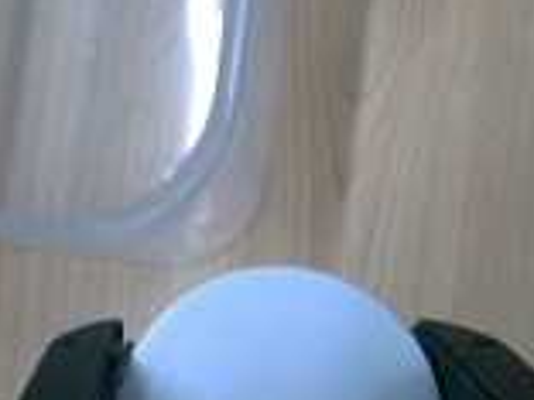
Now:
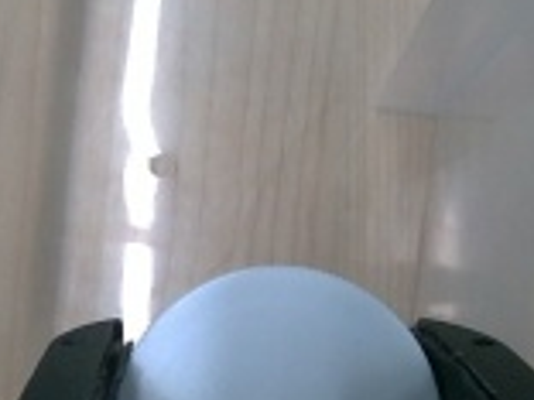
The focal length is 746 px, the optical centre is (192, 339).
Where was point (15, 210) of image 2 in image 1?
out of view
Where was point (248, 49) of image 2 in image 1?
out of view
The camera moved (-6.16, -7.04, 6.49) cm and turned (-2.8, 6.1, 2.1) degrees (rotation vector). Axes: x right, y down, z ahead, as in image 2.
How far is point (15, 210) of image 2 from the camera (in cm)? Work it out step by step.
Match in image 1: out of view, so can't triangulate
Depth by eye ~ 19.7 cm
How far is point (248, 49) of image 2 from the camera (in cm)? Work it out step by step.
Match in image 1: out of view, so can't triangulate
Depth by eye ~ 18.9 cm
